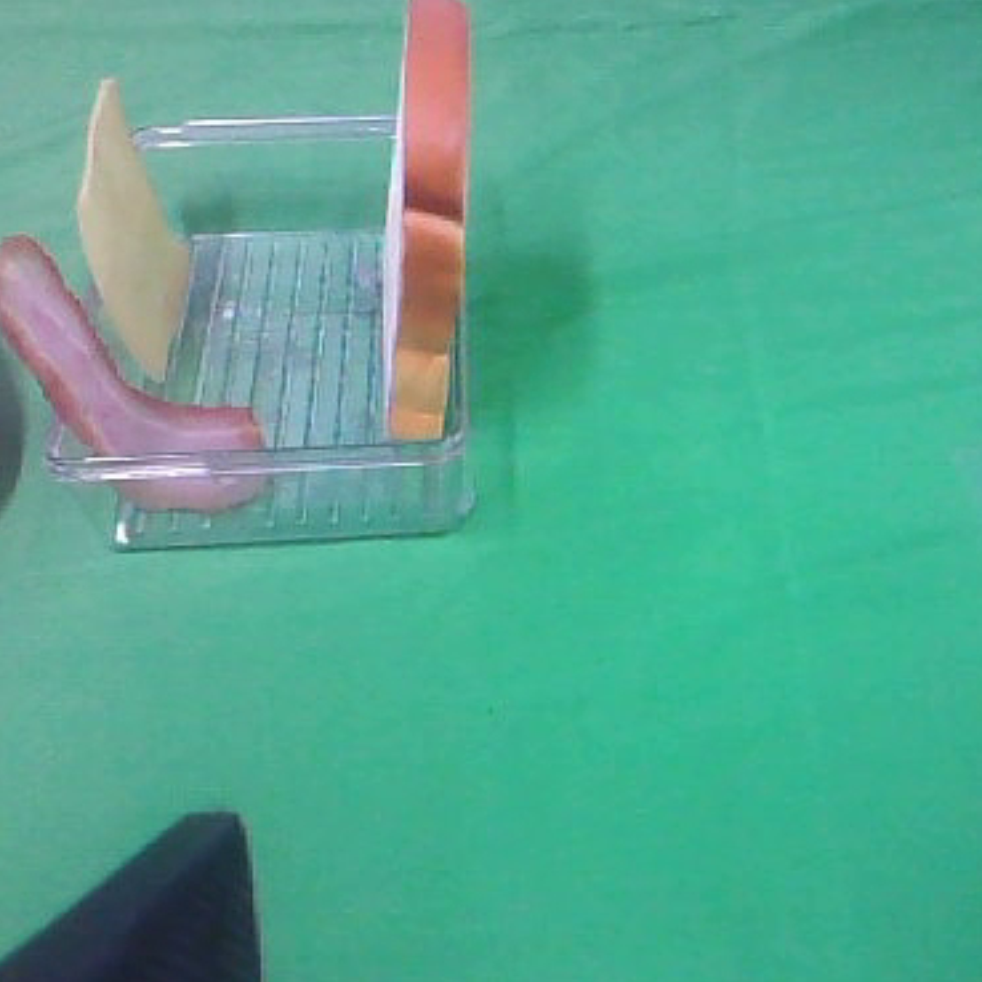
Viewed in portrait after an anticlockwise quarter-turn, does the cheese slice at 139,259 lie toward the bottom or top? -> Bottom
If the gripper moved left, as seen from its wrist camera, would that carry it toward the bacon strip at 38,312? -> Yes
If this photo were rotated 180 degrees, would the cheese slice at 139,259 end up right of centre? -> Yes
